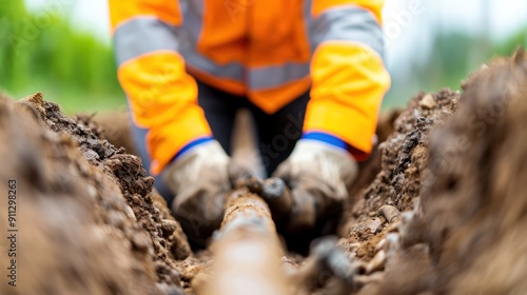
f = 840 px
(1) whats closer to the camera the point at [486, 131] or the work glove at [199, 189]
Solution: The point at [486, 131].
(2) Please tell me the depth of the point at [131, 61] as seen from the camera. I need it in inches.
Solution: 71.0 inches.
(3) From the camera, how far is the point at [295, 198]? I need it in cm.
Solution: 160.5 centimeters.
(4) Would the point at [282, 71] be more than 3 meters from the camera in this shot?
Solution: No.
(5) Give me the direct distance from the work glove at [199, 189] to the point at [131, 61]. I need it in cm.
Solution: 36.5 centimeters.
